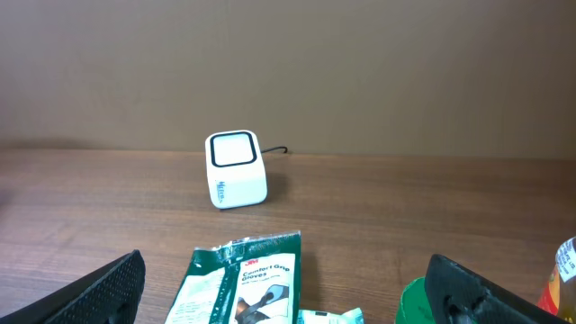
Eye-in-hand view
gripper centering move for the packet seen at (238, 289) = left: 1.8 in, then down: 6.4 in
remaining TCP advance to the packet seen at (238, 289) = 5.4 in
